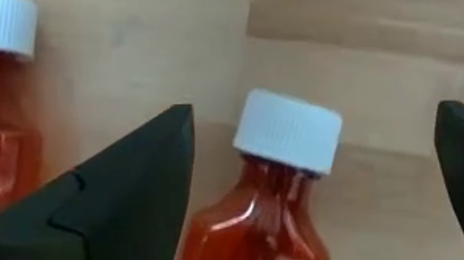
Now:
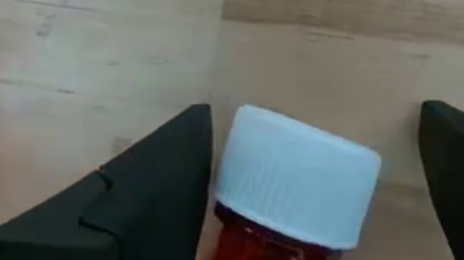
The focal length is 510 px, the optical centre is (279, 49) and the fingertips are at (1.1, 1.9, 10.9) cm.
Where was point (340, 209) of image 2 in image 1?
[318, 148]
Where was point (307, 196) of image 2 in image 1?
[296, 141]
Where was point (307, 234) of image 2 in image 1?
[299, 162]
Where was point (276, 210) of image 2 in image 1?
[276, 149]
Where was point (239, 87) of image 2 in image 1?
[257, 82]
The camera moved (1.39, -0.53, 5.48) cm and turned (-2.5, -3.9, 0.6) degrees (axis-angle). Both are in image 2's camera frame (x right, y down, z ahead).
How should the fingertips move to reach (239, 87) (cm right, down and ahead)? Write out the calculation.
In image 1: (257, 82)
Lens distortion: small
With the camera's turn undone = (257, 82) rotated by (2.5, 3.9, -0.6) degrees = (292, 60)
Parallax in x = 292 - 239 = 53 px
Pixels from centre = 292 - 279 = 13 px
Depth = (focal length * move right - pixels from centre * move ahead) / parallax = (510 * 1.39 - 13 * 5.48) / 53 = (708.9 - 71.24) / 53 = 637.66 / 53 = 12.0 cm
Right of the camera = (x - centre x) * depth / focal length = (239 - 279) * 12.0 / 510 = -0.9 cm
Down from the camera = (y - centre y) * depth / focal length = (87 - 49) * 12.0 / 510 = 0.9 cm
Offset = (right, down, depth) - fingertips = (-0.9, 0.9, 12.0) - (1.1, 1.9, 10.9) = (-2.0, -1.0, 1.1) cm
Would closing now pinch that exact spot? maybe
